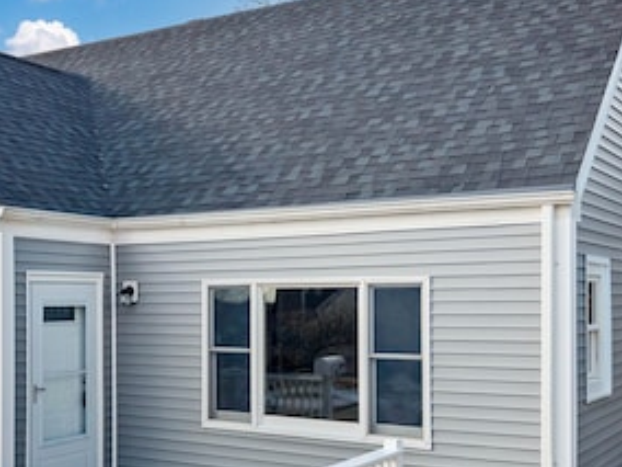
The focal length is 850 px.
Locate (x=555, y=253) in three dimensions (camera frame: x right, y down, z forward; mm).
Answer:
(1813, 164, 6764)

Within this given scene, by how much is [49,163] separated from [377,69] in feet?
11.7

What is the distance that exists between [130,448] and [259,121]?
3662mm

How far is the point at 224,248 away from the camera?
805 cm

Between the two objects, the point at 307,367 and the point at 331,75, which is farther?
the point at 331,75

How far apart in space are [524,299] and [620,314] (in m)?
2.36

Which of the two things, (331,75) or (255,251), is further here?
(331,75)

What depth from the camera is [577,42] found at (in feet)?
27.4

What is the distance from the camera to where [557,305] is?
22.1ft

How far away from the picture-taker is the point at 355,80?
9.21 meters

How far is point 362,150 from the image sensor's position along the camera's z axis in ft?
26.3

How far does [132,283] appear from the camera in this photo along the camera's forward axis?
8.38 metres

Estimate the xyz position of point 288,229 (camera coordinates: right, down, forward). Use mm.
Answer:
(-221, -34, 7776)

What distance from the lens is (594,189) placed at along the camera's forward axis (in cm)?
774

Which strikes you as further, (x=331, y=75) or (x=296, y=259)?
(x=331, y=75)

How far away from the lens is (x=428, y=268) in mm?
7213

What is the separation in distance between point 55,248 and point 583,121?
4.68m

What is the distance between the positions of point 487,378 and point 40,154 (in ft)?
16.2

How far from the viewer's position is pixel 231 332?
8028mm

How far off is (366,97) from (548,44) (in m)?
1.71

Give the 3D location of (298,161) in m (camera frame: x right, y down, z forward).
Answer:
(-0.13, -0.68, 8.22)
